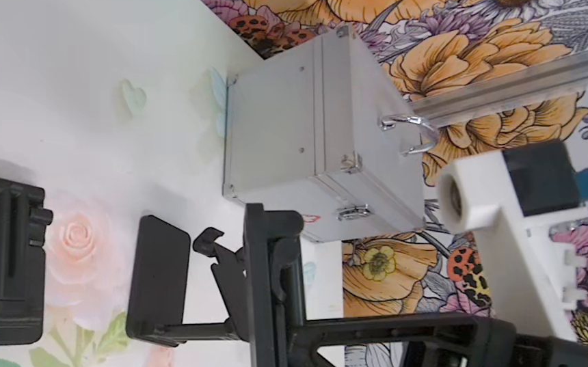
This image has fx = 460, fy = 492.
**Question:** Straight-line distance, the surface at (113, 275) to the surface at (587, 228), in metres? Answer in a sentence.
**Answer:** It comes to 0.690 m.

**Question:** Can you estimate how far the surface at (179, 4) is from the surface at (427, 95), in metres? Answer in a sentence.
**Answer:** My estimate is 0.496 m.

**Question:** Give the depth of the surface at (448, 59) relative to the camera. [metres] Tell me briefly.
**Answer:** 0.807 m.

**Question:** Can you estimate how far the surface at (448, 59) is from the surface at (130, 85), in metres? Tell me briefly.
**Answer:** Roughly 0.522 m.

